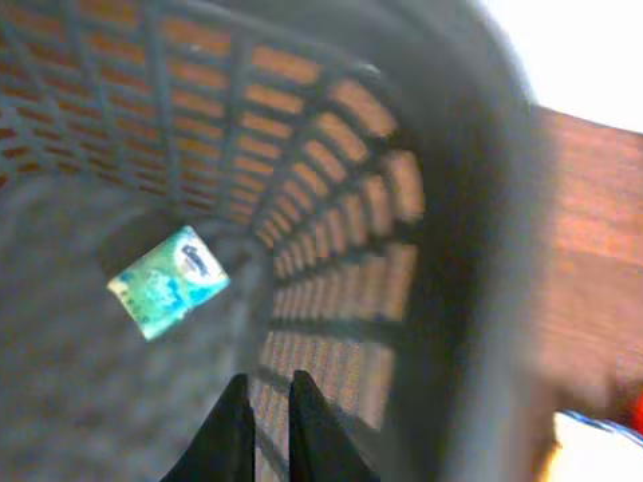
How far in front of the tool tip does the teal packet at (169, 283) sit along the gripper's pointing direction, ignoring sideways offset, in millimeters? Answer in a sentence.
The teal packet at (169, 283) lies ahead of the gripper tips, along the gripper axis, by 196 millimeters.
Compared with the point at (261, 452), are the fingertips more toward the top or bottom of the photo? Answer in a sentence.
The fingertips are closer to the top edge than the point at (261, 452).
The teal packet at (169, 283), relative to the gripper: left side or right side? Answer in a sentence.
To grasp the teal packet at (169, 283), the jaws have to slide left.
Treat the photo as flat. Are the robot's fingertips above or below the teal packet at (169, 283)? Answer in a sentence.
The robot's fingertips appear below the teal packet at (169, 283) in the photo.
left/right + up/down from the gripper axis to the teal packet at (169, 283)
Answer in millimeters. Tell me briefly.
Go 75 millimeters left and 91 millimeters down.
